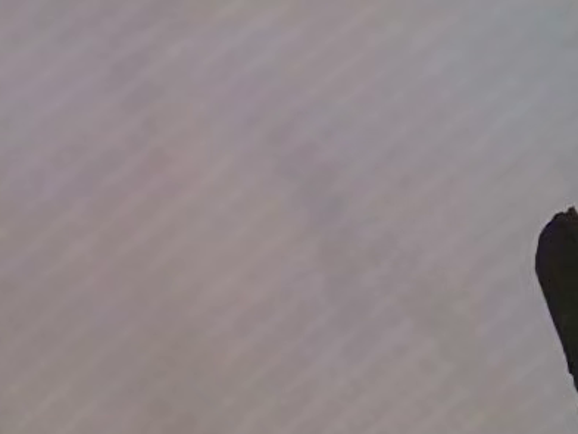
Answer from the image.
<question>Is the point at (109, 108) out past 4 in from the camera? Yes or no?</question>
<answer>Yes.</answer>
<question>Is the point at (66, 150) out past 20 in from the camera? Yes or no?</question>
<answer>No.</answer>
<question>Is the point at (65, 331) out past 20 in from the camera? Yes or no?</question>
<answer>No.</answer>
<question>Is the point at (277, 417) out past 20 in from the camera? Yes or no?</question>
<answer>No.</answer>
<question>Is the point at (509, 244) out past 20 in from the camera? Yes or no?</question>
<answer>No.</answer>
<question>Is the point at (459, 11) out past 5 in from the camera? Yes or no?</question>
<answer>Yes.</answer>
